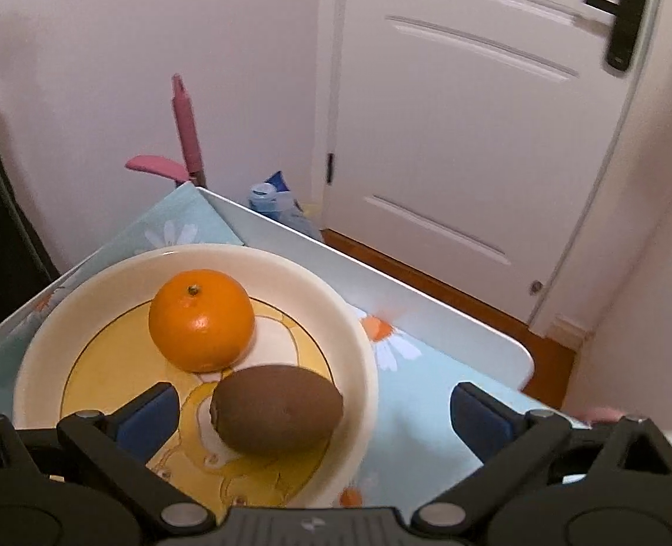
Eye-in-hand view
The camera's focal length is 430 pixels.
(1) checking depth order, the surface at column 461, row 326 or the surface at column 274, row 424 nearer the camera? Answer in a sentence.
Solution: The surface at column 274, row 424 is the nearer one.
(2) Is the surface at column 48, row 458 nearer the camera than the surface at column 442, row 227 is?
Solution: yes
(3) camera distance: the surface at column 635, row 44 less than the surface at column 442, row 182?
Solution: yes
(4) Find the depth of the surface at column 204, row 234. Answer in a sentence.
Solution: It's roughly 31.6cm from the lens.
